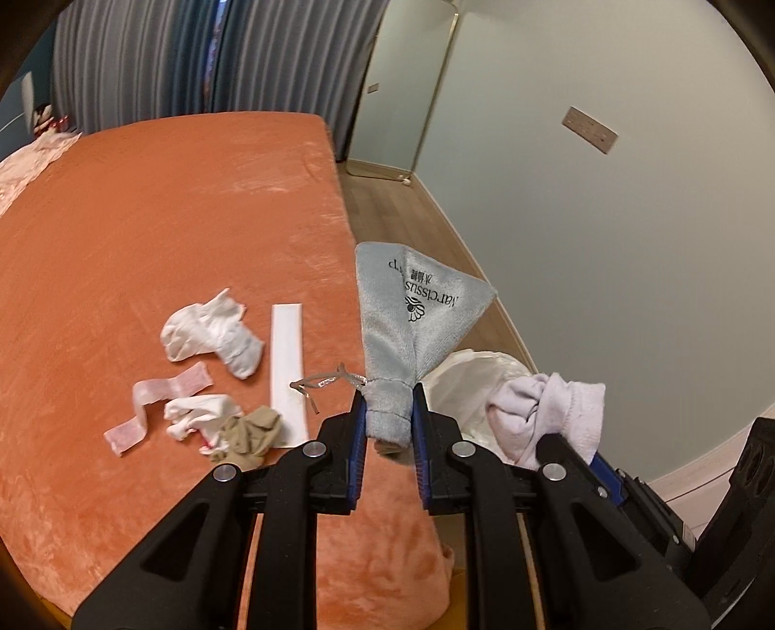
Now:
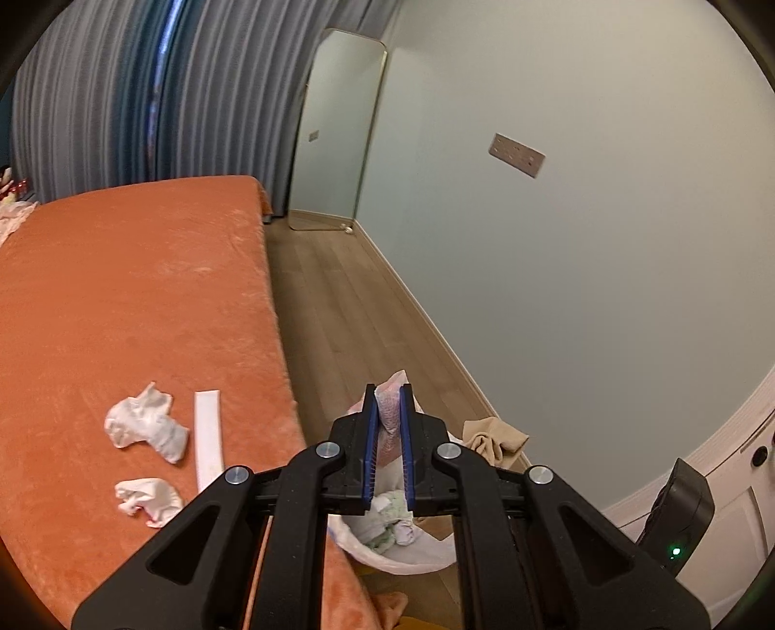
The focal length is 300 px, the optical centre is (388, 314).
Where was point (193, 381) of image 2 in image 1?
[271, 293]
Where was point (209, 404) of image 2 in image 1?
[289, 317]
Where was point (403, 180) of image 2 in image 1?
[470, 138]
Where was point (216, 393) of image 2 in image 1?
[297, 306]
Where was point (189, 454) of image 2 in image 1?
[263, 371]
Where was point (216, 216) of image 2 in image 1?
[287, 145]
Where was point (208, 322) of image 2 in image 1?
[287, 237]
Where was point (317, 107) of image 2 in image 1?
[385, 58]
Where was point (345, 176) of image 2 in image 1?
[408, 128]
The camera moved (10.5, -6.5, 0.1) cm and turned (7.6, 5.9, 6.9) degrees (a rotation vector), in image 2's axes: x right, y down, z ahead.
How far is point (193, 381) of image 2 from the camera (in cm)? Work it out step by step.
In image 1: (271, 293)
Lens distortion: too large to triangulate
Estimated depth ≈ 43.1 cm
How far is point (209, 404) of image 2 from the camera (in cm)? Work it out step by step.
In image 1: (289, 317)
Lens distortion: too large to triangulate
Estimated depth ≈ 41.0 cm
